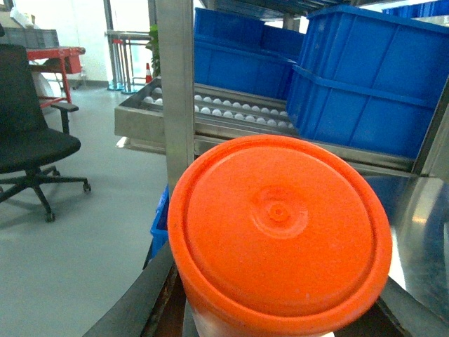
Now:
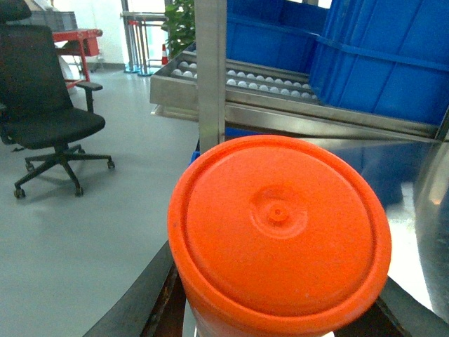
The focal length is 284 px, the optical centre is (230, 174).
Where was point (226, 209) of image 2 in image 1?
moved
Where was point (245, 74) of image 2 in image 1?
[222, 101]
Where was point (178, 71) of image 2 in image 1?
[150, 98]
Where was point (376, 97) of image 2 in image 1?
[352, 129]
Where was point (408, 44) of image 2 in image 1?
[381, 78]
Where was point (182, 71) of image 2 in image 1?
[154, 99]
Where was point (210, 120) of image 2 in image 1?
[179, 154]
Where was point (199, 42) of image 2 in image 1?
[163, 76]
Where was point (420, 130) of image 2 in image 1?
[397, 163]
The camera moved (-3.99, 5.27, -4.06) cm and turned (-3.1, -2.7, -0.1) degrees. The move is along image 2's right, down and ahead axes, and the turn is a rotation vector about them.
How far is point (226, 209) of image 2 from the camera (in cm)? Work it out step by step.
In image 1: it moved, so can't triangulate
Depth by eye ≈ 6.5 cm
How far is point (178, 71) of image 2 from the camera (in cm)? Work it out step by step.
In image 1: (150, 98)
Lens distortion: small
With the camera's turn undone = (150, 98) rotated by (3.1, 2.7, 0.1) degrees = (163, 82)
Parallax in x = 163 - 178 = -15 px
Pixels from centre = 163 - 230 = -67 px
Depth = (focal length · move right - pixels from centre · move ahead) / parallax = (284 · (-3.99) - (-67) · (-4.06)) / (-15) = (-1133.16 - 272.02) / (-15) = -1405.18 / (-15) = 93.7 cm
